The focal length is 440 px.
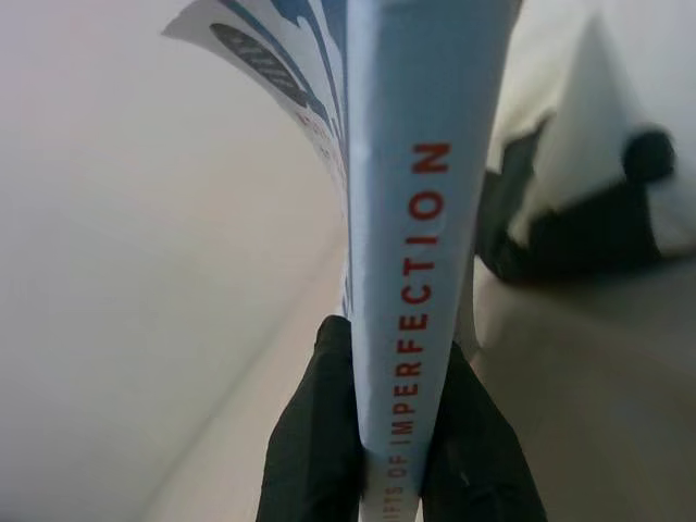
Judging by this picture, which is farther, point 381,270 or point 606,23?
point 606,23

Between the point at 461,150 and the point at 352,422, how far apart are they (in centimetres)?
4.2

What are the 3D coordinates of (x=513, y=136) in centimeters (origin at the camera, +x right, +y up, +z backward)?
(8.7, 6.7, -23.8)

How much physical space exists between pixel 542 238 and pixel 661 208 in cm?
5.1

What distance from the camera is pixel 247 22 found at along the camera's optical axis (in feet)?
0.353

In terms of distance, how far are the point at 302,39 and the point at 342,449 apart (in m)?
0.076

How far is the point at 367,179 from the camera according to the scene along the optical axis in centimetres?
4.9

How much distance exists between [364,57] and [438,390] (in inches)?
1.69

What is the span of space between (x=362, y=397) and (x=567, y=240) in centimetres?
15.3

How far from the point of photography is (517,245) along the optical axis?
0.213m

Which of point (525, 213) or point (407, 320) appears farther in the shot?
point (525, 213)

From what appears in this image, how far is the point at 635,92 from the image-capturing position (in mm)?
153

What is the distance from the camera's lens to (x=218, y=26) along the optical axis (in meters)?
0.122

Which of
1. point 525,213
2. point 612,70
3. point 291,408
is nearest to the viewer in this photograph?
point 291,408

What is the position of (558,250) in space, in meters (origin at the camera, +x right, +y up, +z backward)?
(0.089, 0.004, -0.189)

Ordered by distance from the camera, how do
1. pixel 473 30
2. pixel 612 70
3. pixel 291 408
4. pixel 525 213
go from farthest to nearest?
pixel 525 213 > pixel 612 70 > pixel 291 408 > pixel 473 30

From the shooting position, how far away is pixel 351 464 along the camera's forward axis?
0.061 metres

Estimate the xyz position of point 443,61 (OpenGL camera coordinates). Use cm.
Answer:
(0.9, 1.9, -4.3)

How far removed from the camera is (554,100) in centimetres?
21.3

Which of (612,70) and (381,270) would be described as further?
(612,70)

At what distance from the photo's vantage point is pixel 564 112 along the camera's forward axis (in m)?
0.190

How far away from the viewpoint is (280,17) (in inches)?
3.61
